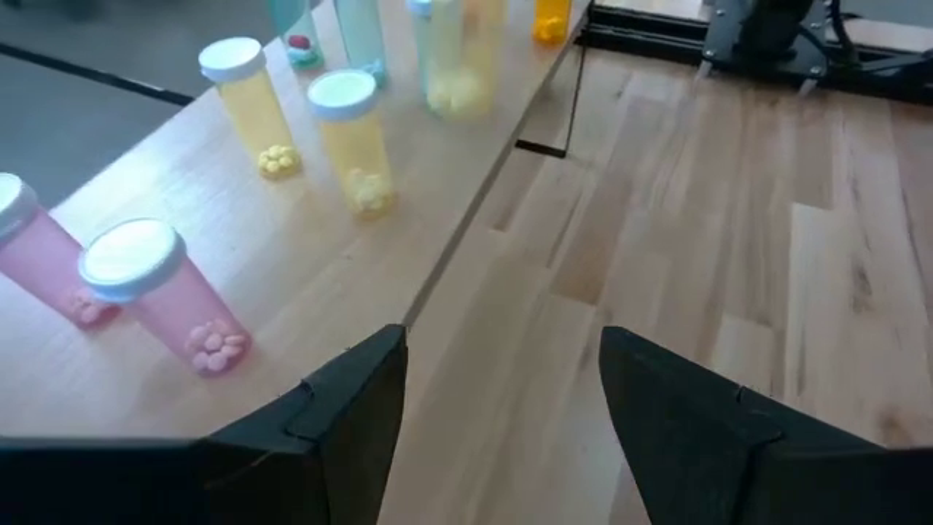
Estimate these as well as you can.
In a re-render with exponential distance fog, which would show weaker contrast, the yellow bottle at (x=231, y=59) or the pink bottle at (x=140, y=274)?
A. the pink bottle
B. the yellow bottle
B
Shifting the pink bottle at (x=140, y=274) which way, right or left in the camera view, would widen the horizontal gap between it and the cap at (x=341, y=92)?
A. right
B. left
B
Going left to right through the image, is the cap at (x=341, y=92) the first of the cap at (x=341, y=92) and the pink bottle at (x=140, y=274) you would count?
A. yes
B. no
B
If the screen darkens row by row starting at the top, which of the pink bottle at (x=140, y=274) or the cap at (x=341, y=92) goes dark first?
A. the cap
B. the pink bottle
A
